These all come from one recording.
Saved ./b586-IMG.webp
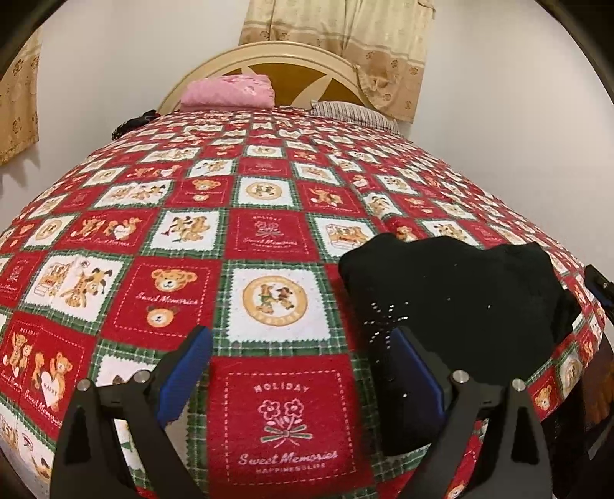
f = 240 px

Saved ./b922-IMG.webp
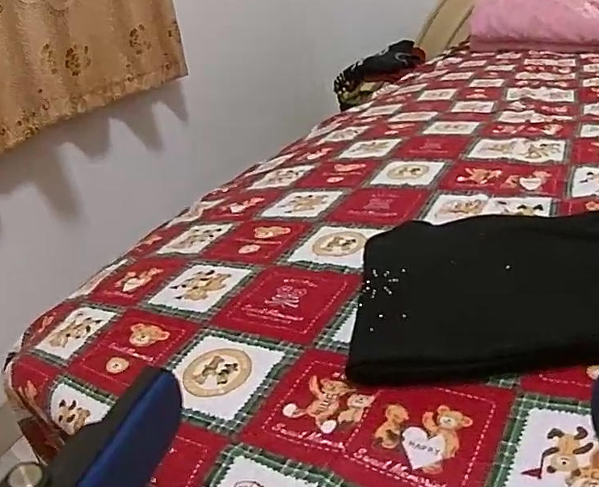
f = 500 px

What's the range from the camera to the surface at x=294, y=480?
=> about 24.8 cm
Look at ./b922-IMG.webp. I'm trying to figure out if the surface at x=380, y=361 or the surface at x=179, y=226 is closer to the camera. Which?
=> the surface at x=380, y=361
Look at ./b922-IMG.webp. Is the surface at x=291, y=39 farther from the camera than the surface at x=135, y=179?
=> yes
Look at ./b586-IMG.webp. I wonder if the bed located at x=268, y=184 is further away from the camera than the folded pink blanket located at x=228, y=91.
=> no
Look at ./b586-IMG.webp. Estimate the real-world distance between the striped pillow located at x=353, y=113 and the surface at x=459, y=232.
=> about 135.3 cm
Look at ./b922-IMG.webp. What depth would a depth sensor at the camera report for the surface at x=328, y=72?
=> about 217.4 cm
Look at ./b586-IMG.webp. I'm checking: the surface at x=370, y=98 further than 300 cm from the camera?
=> no
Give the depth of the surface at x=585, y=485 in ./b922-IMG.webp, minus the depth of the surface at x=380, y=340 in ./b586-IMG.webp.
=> 5.8 cm
